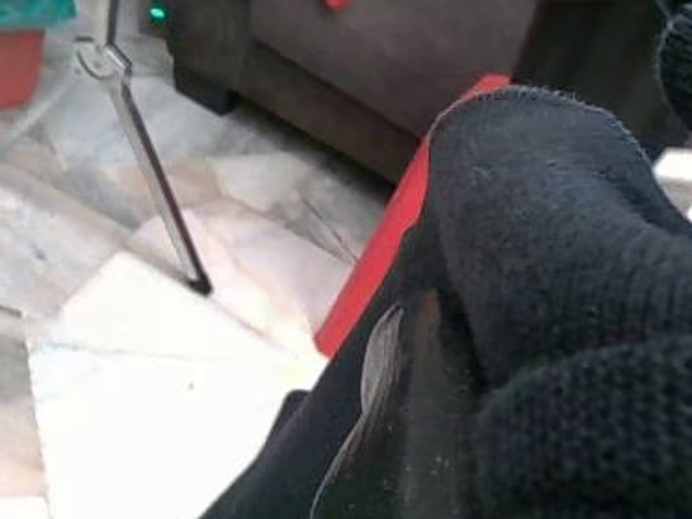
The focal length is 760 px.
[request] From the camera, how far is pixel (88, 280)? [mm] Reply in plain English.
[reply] Close to 1120 millimeters.
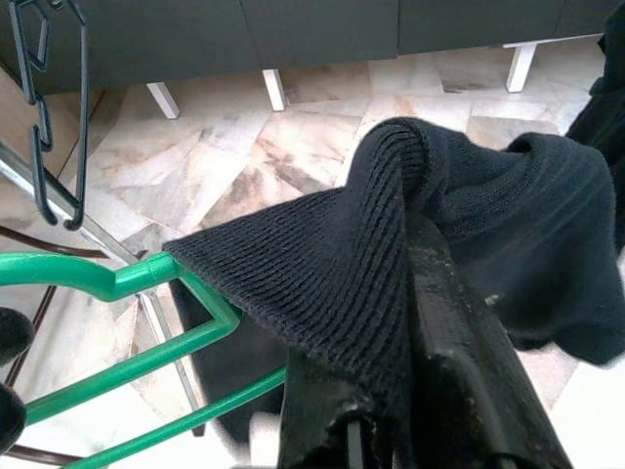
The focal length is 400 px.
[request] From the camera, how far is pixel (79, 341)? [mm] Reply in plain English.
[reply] Close to 934 millimeters.
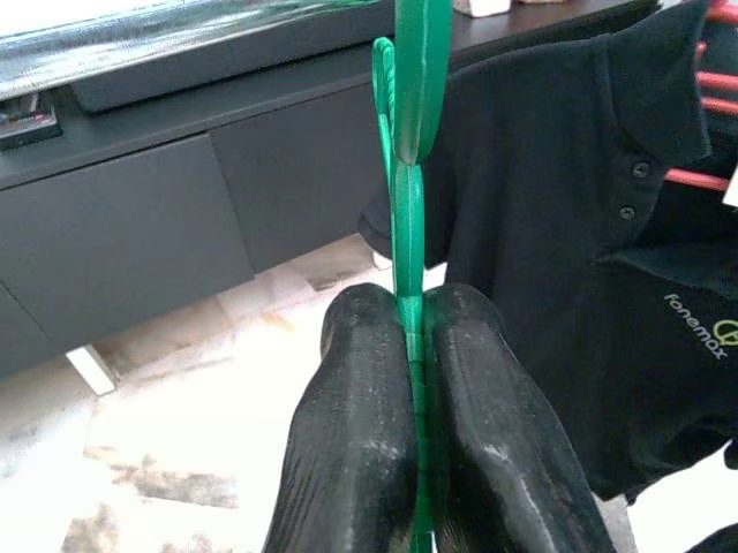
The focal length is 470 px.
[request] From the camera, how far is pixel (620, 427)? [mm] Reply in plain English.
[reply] Close to 451 millimeters.
